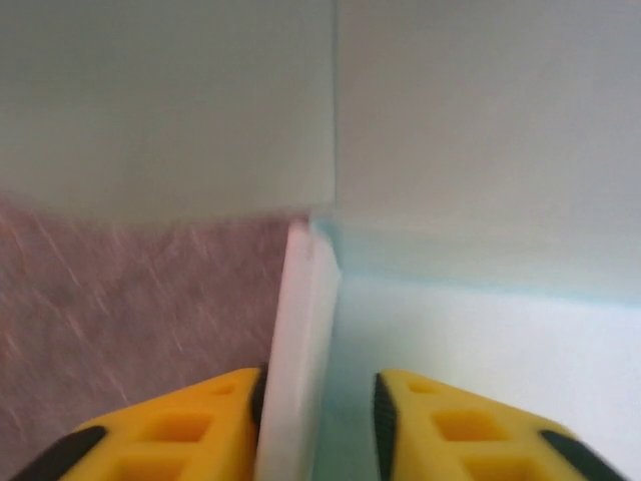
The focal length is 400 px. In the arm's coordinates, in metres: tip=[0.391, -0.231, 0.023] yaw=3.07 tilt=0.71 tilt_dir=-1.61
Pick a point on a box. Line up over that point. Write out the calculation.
Box: pixel (457, 137)
Spot straight below the gripper: (320, 387)
Error right in the image ~ 0.040 m
Error up in the image ~ 0.067 m
Image right, in the arm's axes = (cos(yaw), sin(yaw)) = (cos(3.07), sin(3.07)) = (-0.997, 0.072)
Image up, in the arm's axes = (-sin(yaw), cos(yaw)) = (-0.072, -0.997)
Move = error right * image right + error up * image up = 0.040 * (-0.997, 0.072) + 0.067 * (-0.072, -0.997) = (-0.045, -0.064) m
New position = tip + move = (0.391, -0.231) + (-0.045, -0.064) = (0.346, -0.295) m
Distance to move = sqrt((-0.045)**2 + (-0.064)**2) = 0.078 m
Lined up before the move (within 0.02 m)? 0.078 >= 0.02, so no
